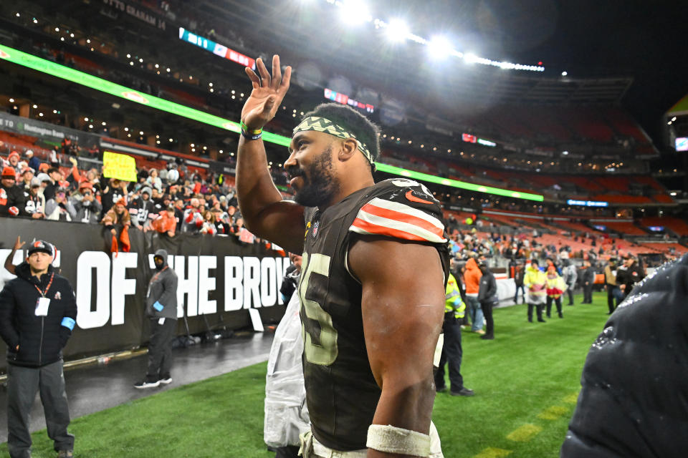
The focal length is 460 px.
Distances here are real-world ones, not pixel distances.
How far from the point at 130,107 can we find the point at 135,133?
186 cm

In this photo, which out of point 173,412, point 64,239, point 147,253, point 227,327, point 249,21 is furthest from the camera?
point 249,21

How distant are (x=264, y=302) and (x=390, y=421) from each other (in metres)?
10.6

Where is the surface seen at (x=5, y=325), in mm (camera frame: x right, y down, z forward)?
(-3167, 902, 4285)

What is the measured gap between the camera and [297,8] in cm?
3972

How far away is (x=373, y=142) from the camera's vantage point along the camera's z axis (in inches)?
72.7

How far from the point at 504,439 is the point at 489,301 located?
634 centimetres

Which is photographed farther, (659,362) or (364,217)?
(364,217)

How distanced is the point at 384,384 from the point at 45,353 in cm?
432

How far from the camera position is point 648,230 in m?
55.8

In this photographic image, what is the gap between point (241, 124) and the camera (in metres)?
2.11

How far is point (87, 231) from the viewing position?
25.3 ft

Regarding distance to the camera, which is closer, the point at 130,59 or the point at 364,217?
the point at 364,217

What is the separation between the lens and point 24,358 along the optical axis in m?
4.23

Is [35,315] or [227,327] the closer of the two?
[35,315]

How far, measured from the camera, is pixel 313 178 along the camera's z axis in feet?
5.63

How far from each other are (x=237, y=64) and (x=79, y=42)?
11188mm

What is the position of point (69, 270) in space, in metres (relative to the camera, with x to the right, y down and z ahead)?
(-4.41, 0.66, 7.36)

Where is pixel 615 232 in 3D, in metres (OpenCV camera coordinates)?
(32.17, 0.47, 54.19)

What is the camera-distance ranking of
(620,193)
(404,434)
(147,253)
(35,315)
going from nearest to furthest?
(404,434)
(35,315)
(147,253)
(620,193)

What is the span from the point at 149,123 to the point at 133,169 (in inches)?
926

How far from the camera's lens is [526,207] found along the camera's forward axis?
5575cm

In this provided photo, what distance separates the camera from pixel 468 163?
184 ft
